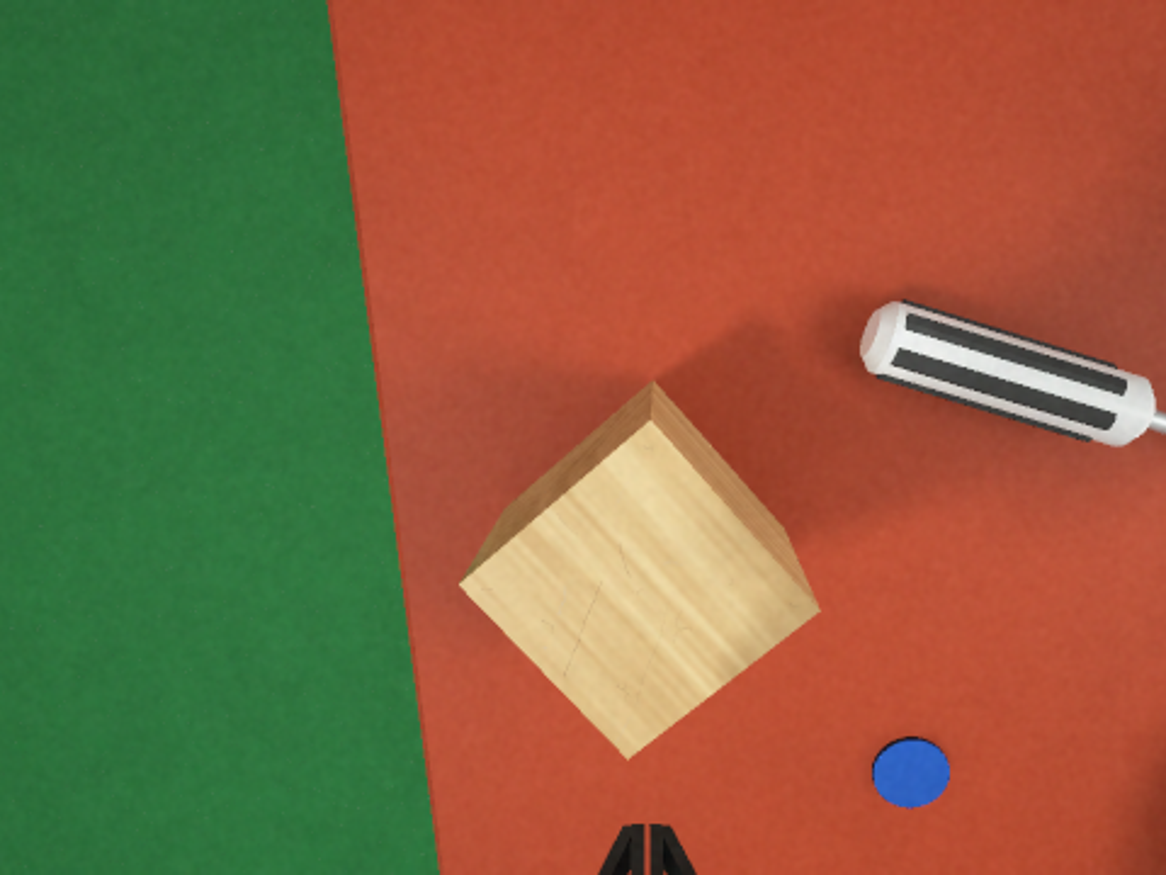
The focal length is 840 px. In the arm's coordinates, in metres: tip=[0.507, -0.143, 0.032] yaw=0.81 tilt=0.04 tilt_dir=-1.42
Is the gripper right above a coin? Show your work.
Coin: at (909, 771)
Spot straight below the gripper: (649, 722)
Offset right in the image ≈ 0.072 m
Offset up in the image ≈ -0.045 m
Image right, in the arm's axes = (cos(yaw), sin(yaw)) = (cos(0.81), sin(0.81)) = (0.689, 0.724)
Image up, in the arm's axes = (-sin(yaw), cos(yaw)) = (-0.724, 0.689)
Move = offset right · image right + offset up · image up = 0.072 · (0.689, 0.724) + (-0.045) · (-0.724, 0.689) = (0.082, 0.021) m
Target = tip + move = (0.507, -0.143) + (0.082, 0.021) = (0.589, -0.122) m
Distance to move = √(0.082² + 0.021²) = 0.085 m
Lined up (within 0.02 m)? 0.085 ≥ 0.02, so no
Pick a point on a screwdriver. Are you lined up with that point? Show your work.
Screwdriver: at (1057, 390)
Spot straight below the gripper: (649, 722)
Offset right in the image ≈ 0.094 m
Offset up in the image ≈ 0.065 m
Image right, in the arm's axes = (cos(yaw), sin(yaw)) = (cos(0.81), sin(0.81)) = (0.689, 0.724)
Image up, in the arm's axes = (-sin(yaw), cos(yaw)) = (-0.724, 0.689)
Move = offset right · image right + offset up · image up = 0.094 · (0.689, 0.724) + 0.065 · (-0.724, 0.689) = (0.018, 0.113) m
Target = tip + move = (0.507, -0.143) + (0.018, 0.113) = (0.525, -0.030) m
Distance to move = √(0.018² + 0.113²) = 0.114 m
Lined up (within 0.02 m)? 0.114 ≥ 0.02, so no
